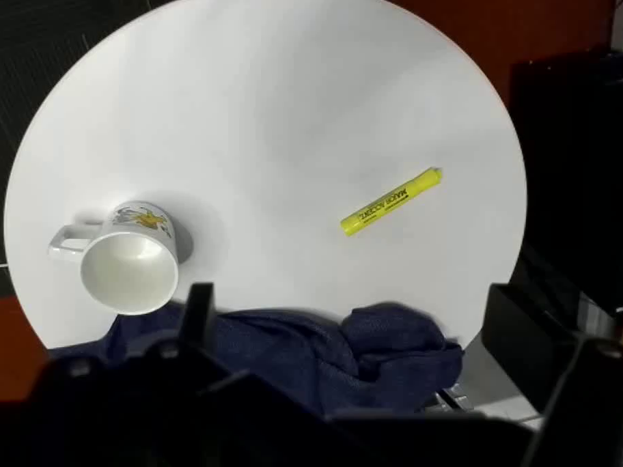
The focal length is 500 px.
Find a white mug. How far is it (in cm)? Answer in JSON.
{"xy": [123, 249], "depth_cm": 56.3}
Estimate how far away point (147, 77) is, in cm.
47.2
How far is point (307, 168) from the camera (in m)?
0.538
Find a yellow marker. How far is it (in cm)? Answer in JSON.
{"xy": [427, 179], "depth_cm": 54.4}
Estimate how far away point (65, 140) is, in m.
0.494
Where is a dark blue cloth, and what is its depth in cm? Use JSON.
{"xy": [378, 362], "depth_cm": 63.4}
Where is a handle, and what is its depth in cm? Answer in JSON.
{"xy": [78, 232], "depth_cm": 52.8}
